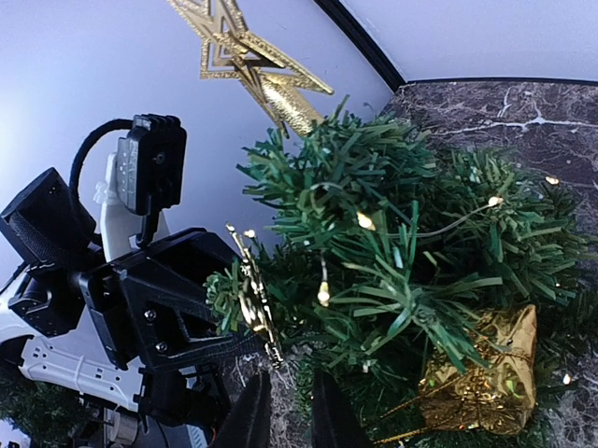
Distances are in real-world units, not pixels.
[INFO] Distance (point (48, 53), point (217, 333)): 58.3 cm
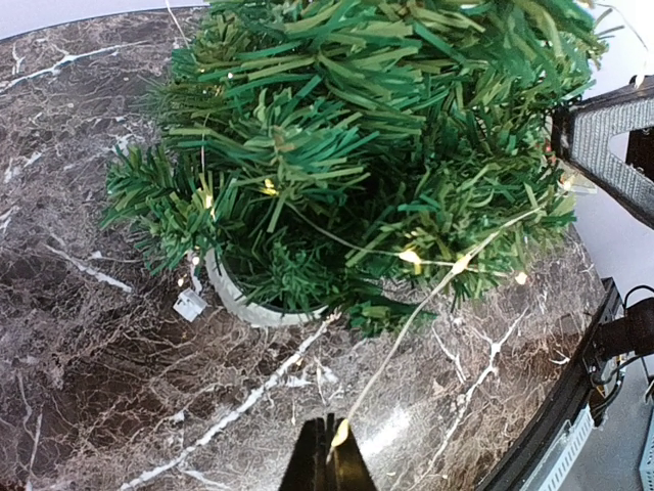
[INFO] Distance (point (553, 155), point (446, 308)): 27.9 cm
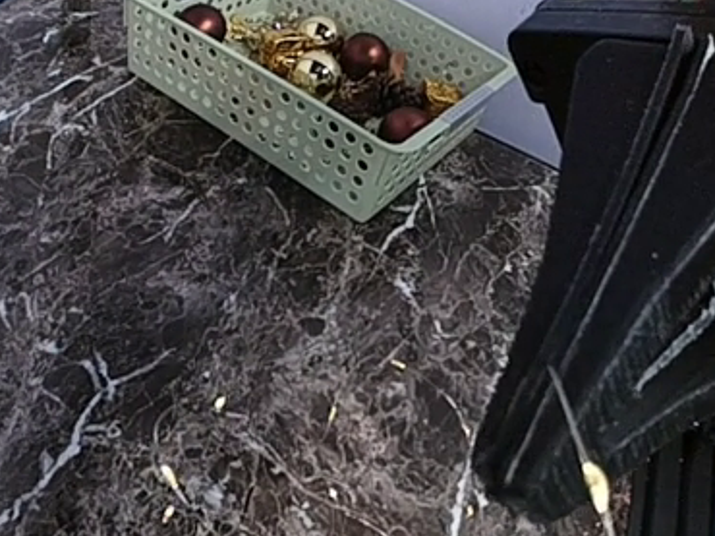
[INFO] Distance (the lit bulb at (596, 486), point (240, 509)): 27.9 cm
